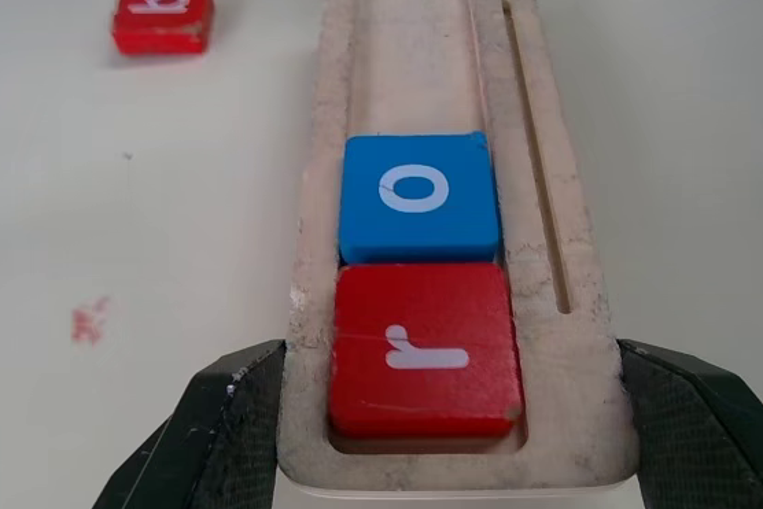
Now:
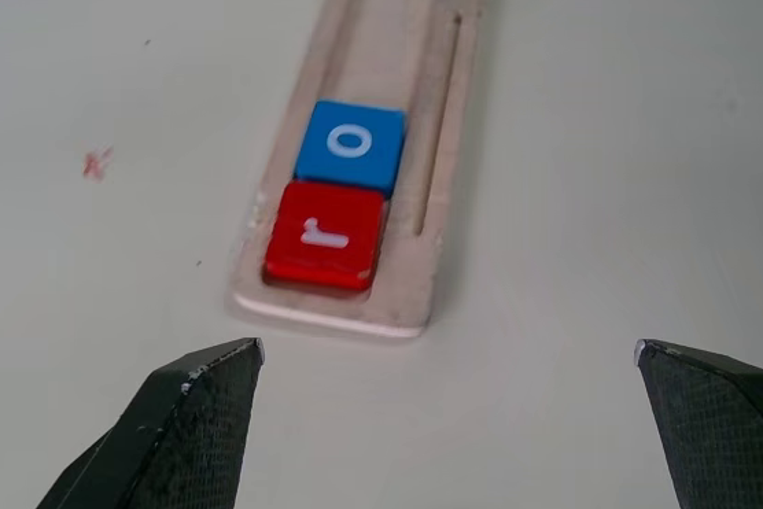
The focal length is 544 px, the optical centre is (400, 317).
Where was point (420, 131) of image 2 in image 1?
[511, 153]
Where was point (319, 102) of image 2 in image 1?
[349, 139]
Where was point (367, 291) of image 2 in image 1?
[519, 429]
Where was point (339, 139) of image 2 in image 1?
[397, 187]
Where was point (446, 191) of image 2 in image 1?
[582, 233]
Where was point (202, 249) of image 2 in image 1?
hidden
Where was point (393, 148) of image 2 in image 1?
[484, 189]
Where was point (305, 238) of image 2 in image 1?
[393, 362]
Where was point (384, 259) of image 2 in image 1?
[530, 366]
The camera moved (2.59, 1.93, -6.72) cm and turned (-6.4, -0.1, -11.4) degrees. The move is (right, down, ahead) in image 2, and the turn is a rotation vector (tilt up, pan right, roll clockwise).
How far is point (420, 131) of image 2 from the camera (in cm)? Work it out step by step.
In image 1: (511, 153)
Lens distortion: small
With the camera's turn undone = (511, 153) rotated by (6.4, 0.1, 11.4) degrees = (554, 111)
Shift in x = 554 − 420 = 134 px
Pixels from centre = 554 − 400 = 154 px
Depth = (focal length × move right − pixels from centre × move ahead) ÷ shift = (544 × 2.59 − 154 × (-6.72)) ÷ 134 = (1408.96 − (-1034.88)) ÷ 134 = 2443.84 ÷ 134 = 18.2 cm
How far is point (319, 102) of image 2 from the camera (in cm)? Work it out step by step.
In image 1: (349, 139)
Lens distortion: small
With the camera's turn undone = (349, 139) rotated by (6.4, 0.1, 11.4) degrees = (392, 62)
Shift in x = 392 − 319 = 73 px
Pixels from centre = 392 − 400 = -8 px
Depth = (focal length × move right − pixels from centre × move ahead) ÷ shift = (544 × 2.59 − (-8) × (-6.72)) ÷ 73 = (1408.96 − 53.76) ÷ 73 = 1355.2 ÷ 73 = 18.6 cm
